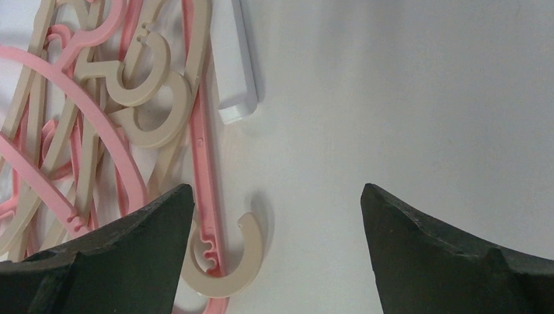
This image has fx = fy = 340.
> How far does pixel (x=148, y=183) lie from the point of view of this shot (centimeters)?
About 30.5 centimeters.
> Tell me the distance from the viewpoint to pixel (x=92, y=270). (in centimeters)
About 7.0 centimeters.
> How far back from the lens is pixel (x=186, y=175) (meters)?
About 0.305 meters.
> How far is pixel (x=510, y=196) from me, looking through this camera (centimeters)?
About 22.1 centimeters.
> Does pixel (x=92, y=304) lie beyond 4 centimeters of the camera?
Yes.
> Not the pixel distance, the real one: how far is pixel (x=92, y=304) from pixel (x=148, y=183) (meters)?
About 0.249 meters.
